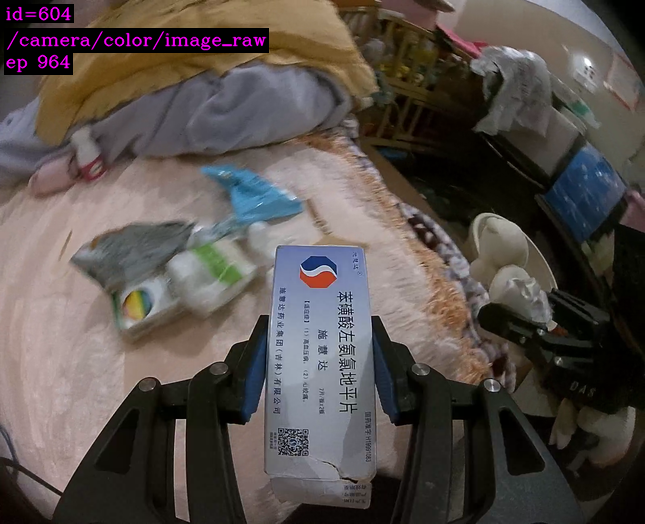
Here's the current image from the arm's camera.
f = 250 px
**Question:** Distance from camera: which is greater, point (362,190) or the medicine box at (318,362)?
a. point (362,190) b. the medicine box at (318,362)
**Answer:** a

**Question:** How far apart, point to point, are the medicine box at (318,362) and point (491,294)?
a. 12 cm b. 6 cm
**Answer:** a

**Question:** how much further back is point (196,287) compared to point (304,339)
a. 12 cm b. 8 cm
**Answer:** b

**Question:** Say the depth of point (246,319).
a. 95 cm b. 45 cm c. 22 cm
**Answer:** c

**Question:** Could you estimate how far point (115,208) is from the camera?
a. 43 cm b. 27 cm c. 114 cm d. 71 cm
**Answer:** b

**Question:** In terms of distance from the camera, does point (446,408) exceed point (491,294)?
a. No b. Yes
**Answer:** a

